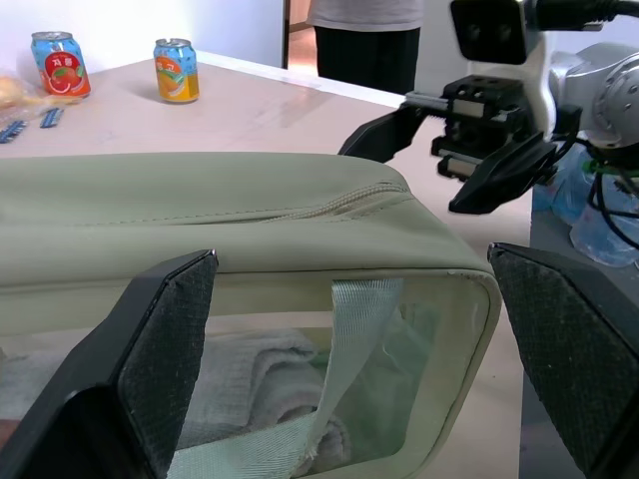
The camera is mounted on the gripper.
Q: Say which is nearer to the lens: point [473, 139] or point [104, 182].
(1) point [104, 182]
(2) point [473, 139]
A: 1
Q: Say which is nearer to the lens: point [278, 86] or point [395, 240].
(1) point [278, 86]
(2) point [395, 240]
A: 2
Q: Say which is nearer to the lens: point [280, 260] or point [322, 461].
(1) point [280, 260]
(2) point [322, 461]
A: 1
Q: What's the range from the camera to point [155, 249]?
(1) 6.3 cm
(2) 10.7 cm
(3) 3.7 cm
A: 2
